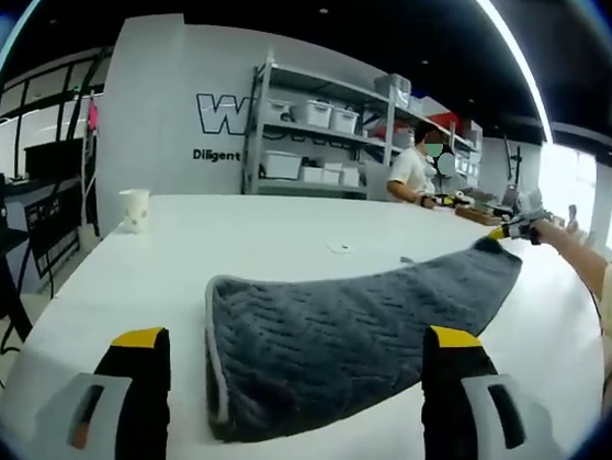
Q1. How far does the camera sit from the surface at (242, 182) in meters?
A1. Around 2.55 meters.

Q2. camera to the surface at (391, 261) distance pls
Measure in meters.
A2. Around 0.42 meters.

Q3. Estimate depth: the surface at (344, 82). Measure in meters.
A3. Around 2.10 meters.

